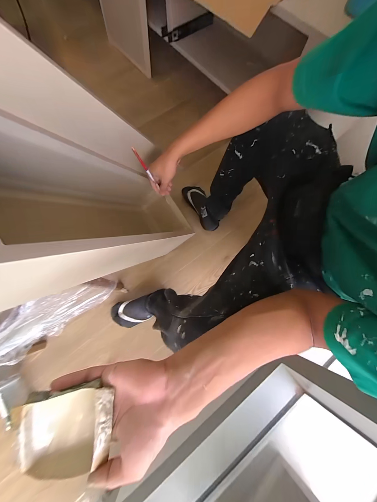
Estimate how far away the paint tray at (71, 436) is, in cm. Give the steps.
Edge pixels: (65, 390), (65, 478)
Actual size ≈ 10.2 cm
Size in pixels = 478 - 390 = 88 px
Focal length ≈ 180 px
Distance from the camera = focal length · actual size / size in pixels = 180 · 10.2 / 88 = 20.9 cm
